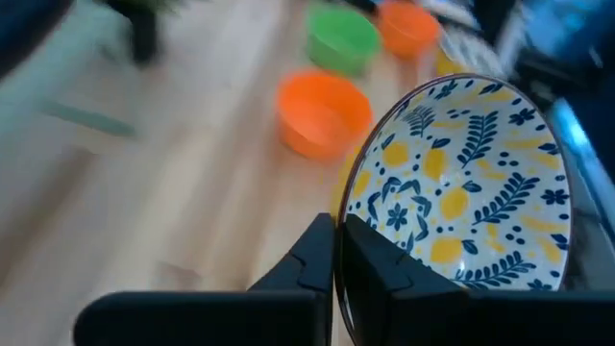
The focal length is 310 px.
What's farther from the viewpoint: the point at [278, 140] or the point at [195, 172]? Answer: the point at [278, 140]
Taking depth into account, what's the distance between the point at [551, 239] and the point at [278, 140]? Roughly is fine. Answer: approx. 0.28 metres
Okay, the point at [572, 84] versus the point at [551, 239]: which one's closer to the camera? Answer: the point at [551, 239]
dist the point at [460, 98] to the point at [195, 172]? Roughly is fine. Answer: approx. 0.26 metres
